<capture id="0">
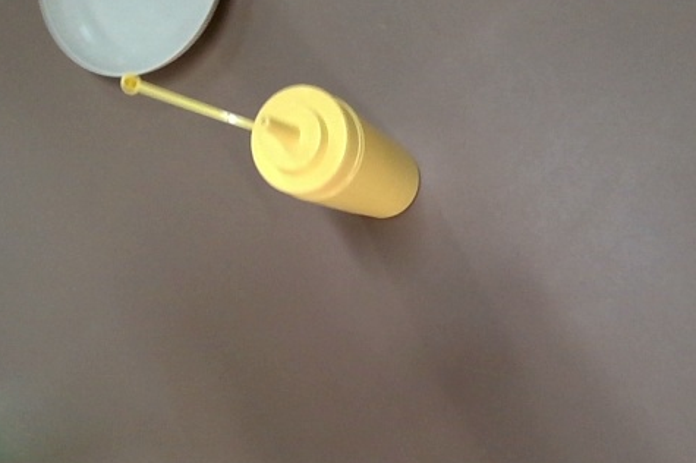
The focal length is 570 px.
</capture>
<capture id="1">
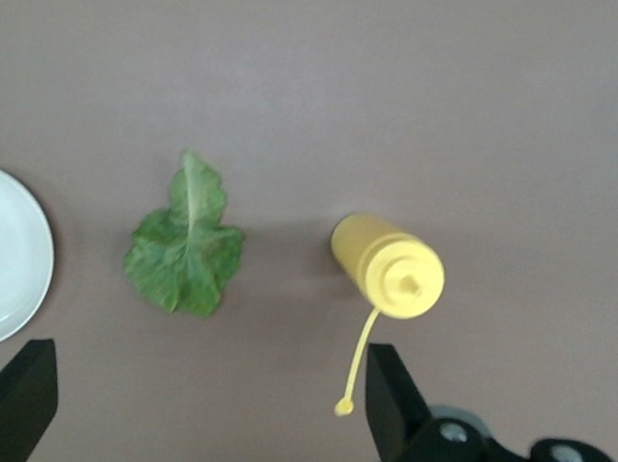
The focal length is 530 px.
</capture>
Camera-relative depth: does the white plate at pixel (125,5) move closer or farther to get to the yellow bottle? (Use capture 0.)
closer

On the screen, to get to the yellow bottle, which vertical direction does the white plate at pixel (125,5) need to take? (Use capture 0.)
down

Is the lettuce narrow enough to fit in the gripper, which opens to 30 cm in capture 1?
yes

